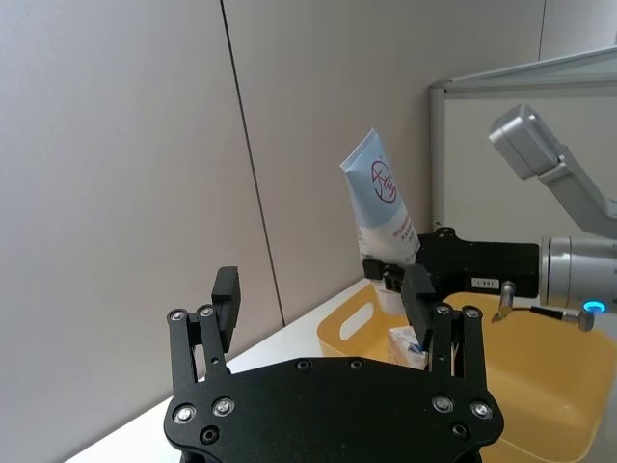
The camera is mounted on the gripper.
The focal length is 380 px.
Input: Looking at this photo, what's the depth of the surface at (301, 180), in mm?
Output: 618 mm
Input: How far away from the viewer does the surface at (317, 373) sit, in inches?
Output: 4.7 in
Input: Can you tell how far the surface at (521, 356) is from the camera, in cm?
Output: 49.1 cm
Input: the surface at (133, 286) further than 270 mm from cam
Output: yep
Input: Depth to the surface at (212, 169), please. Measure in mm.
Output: 511 mm
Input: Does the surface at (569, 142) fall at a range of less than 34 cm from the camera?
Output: nope
